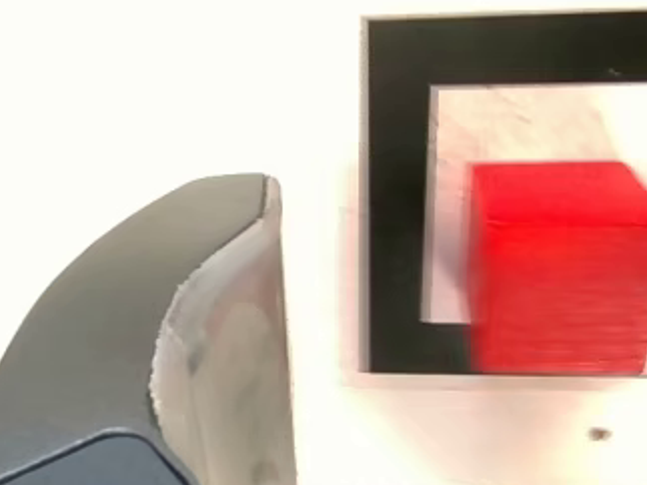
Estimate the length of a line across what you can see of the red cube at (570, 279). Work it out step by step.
Physical span ≈ 5.4 cm
Endpoints: (570, 163), (570, 373)
Span in the image = 373 - 163 = 210 px
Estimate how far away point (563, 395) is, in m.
0.236
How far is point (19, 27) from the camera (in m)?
0.205
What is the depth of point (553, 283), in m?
0.177
